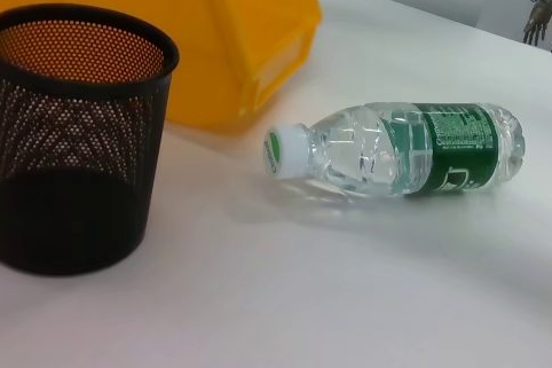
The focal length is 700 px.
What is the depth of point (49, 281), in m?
0.322
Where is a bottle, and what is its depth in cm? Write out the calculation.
Pixel: (379, 149)
Opposite edges: (393, 103), (393, 195)
Span in pixels = 195 − 103 = 92 px
Real span ≈ 5.8 cm
Depth = focal length × real span ÷ span in pixels = 700 × 5.8 ÷ 92 = 44.1 cm
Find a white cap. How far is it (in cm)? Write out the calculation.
Pixel: (288, 141)
Opposite edges: (286, 125), (286, 178)
Span in pixels = 178 − 125 = 53 px
Real span ≈ 3.1 cm
Depth = focal length × real span ÷ span in pixels = 700 × 3.1 ÷ 53 = 40.9 cm
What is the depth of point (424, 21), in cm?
79.3
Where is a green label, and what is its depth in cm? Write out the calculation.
Pixel: (463, 132)
Opposite edges: (456, 104), (459, 189)
Span in pixels = √((459 − 456)² + (189 − 104)²) = 85 px
Real span ≈ 5.6 cm
Depth = focal length × real span ÷ span in pixels = 700 × 5.6 ÷ 85 = 46.1 cm
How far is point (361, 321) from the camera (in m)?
0.352
